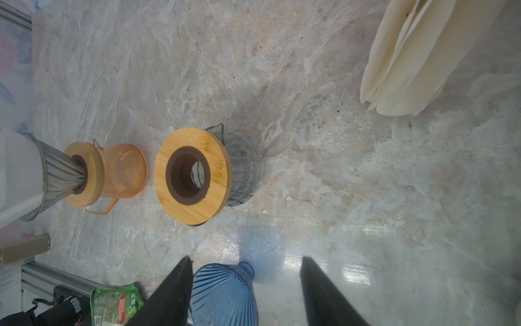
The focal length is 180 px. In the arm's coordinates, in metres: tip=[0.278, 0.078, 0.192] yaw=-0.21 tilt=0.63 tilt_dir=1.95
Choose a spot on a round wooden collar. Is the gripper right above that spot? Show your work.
Round wooden collar: at (192, 204)
Where the gripper would land: (292, 205)
Offset right in the picture: about -0.091 m
Offset up in the picture: about 0.013 m
Picture right, in the arm's axes = (cos(yaw), sin(yaw)) = (cos(-0.21), sin(-0.21)) = (0.978, -0.208)
Picture up, in the arm's axes = (-sin(yaw), cos(yaw)) = (0.208, 0.978)
Move = offset right * picture right + offset up * picture up = -0.091 * (0.978, -0.208) + 0.013 * (0.208, 0.978) = (-0.086, 0.032) m
Goal = tip + move = (0.278, 0.078) + (-0.086, 0.032) = (0.192, 0.110) m
Distance to move = sqrt((-0.086)^2 + 0.032^2) = 0.092 m
Lined up (within 0.02 m)? 0.092 >= 0.02, so no
